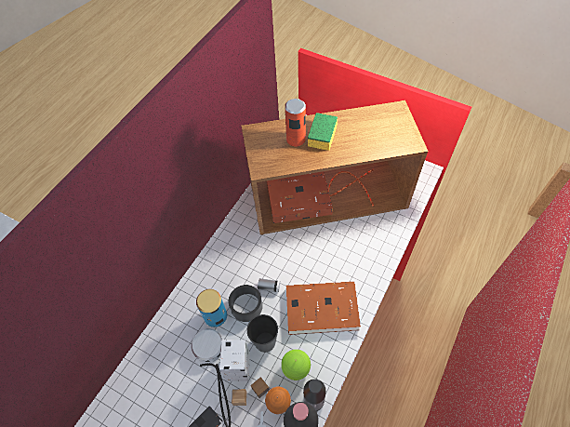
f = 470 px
What's the camera's distance to the card @ [203, 426], in m? Just the number.
Answer:
1.19
Of the sponge @ [322, 131] and the point at [377, 327], is the latter farther from the camera? Answer yes or no.
Answer:
yes
How far does the point at [133, 234] lie from the point of view of this shot, in m? Just the number.
Answer:
1.29
How far away from the viewer does the battery @ [269, 285] sit, in m? Just the number.
Answer:
1.35
camera to the point at [166, 202] distance pls
I need it in m. Just the number.
Answer:
1.38
Which has the larger depth value, the point at [230, 325] or the point at [385, 326]?
Answer:
point at [385, 326]
